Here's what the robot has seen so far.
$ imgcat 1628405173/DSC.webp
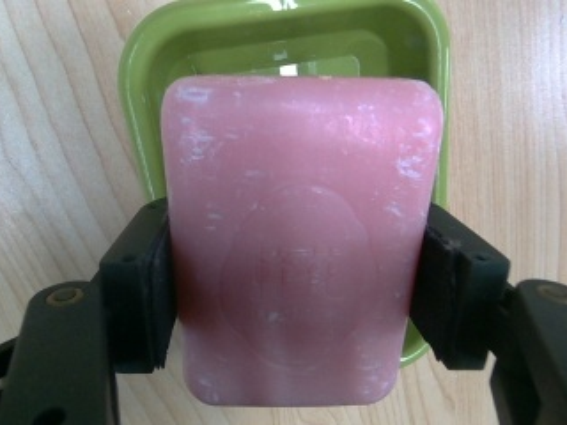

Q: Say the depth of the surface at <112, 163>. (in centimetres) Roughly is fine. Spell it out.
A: fourteen centimetres
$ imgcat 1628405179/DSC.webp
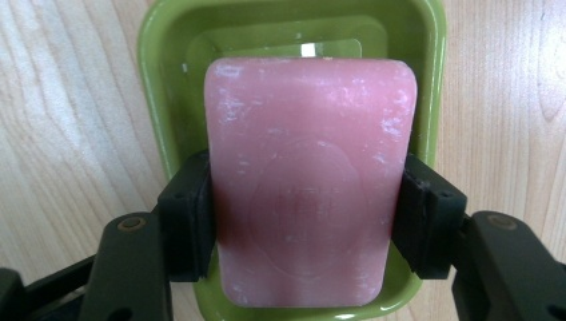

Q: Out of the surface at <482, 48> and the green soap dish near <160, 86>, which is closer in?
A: the green soap dish near <160, 86>
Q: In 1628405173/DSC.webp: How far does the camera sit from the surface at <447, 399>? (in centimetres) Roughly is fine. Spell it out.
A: twenty centimetres
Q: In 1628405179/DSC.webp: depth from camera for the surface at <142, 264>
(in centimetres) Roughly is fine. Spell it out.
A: six centimetres
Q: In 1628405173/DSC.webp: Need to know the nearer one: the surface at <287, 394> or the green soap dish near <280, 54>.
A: the surface at <287, 394>
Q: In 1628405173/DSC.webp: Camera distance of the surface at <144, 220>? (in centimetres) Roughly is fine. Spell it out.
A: eight centimetres
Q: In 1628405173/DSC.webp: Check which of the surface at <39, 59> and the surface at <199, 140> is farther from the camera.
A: the surface at <39, 59>
